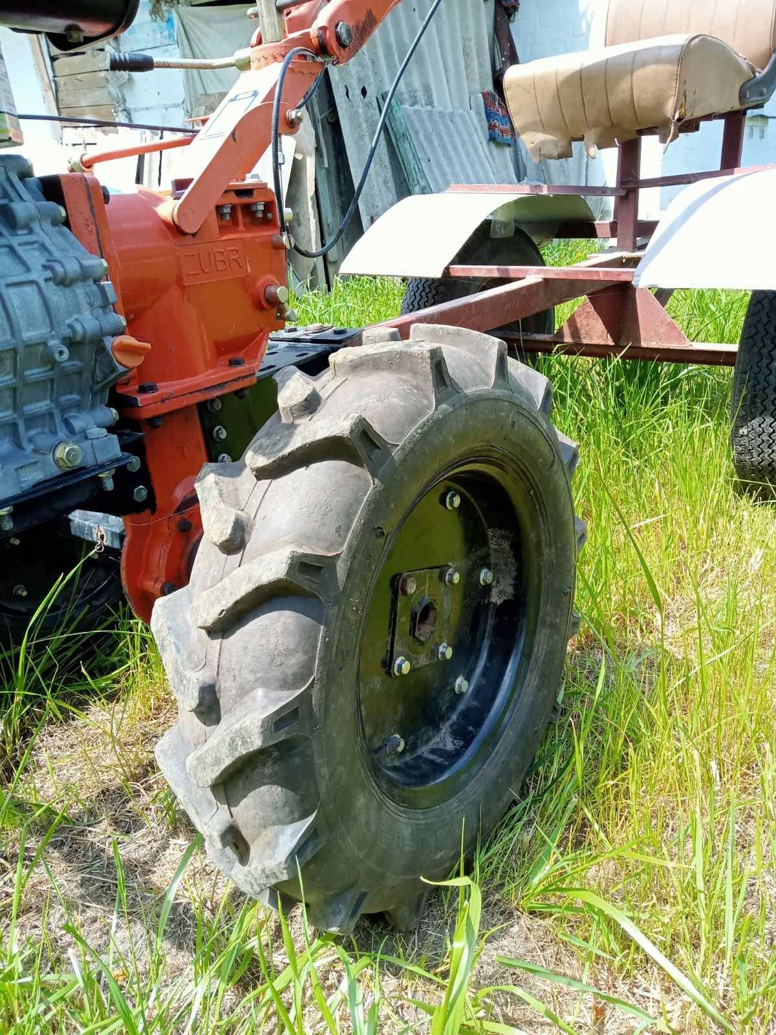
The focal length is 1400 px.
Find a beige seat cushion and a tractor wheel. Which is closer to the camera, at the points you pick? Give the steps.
Beige seat cushion: pixel (622, 91), depth ≈ 204.7 cm
Tractor wheel: pixel (375, 623), depth ≈ 140.4 cm
Depths: 140.4 < 204.7
Answer: tractor wheel
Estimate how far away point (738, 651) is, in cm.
160.6
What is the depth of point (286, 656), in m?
1.24
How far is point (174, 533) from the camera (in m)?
1.55
